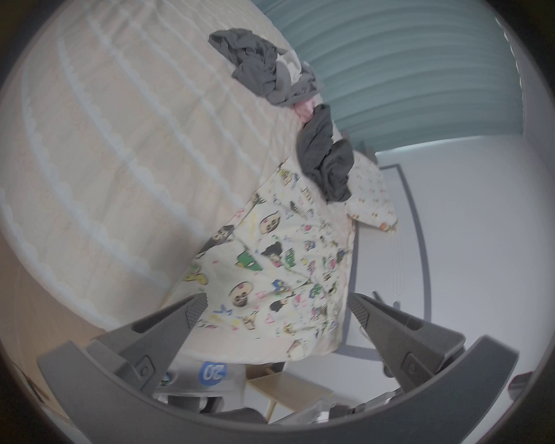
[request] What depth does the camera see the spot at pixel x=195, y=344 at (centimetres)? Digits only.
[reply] 15.5
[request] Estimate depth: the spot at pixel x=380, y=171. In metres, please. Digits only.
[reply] 1.100
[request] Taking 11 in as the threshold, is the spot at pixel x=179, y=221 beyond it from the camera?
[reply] no
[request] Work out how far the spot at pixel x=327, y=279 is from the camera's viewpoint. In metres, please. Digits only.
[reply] 0.486
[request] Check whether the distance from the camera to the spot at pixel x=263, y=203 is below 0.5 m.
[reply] yes
